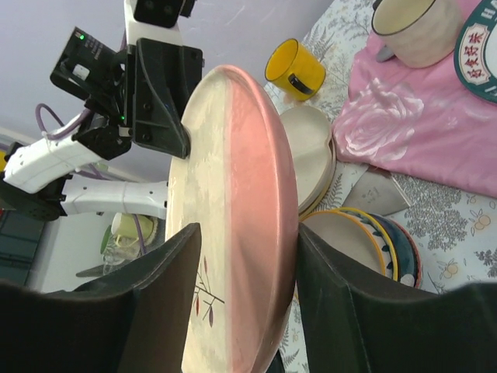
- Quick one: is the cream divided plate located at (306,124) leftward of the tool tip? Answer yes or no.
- no
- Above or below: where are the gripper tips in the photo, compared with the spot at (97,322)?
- above
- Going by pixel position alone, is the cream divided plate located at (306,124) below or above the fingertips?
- above
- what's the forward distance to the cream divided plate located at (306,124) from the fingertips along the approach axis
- approximately 351 mm
